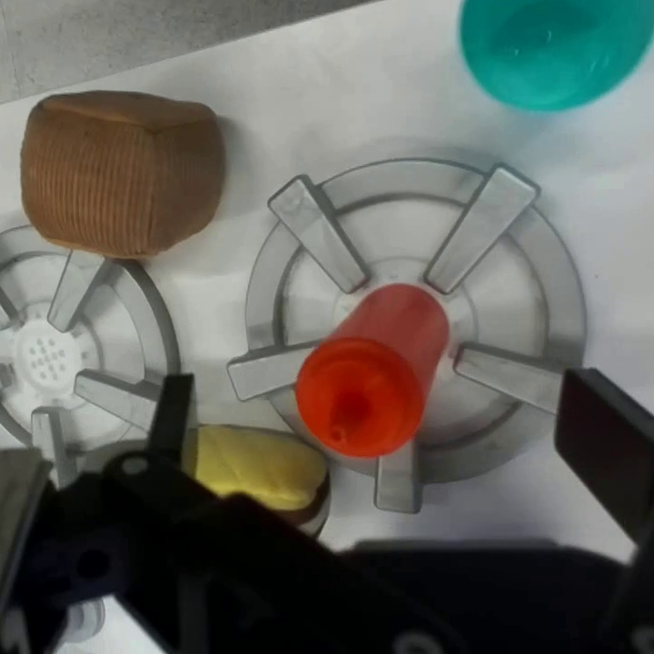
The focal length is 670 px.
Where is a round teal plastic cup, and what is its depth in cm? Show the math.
Position in the image: (553, 51)
Endpoints: (464, 55), (642, 55)
Size in the image = 642 - 464 = 178 px
Actual size ≈ 4.8 cm
Depth = focal length · actual size / size in the image = 670 · 4.8 / 178 = 18.1 cm
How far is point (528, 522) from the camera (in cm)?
27.0
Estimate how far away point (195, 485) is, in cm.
10.5
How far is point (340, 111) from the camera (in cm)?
26.1
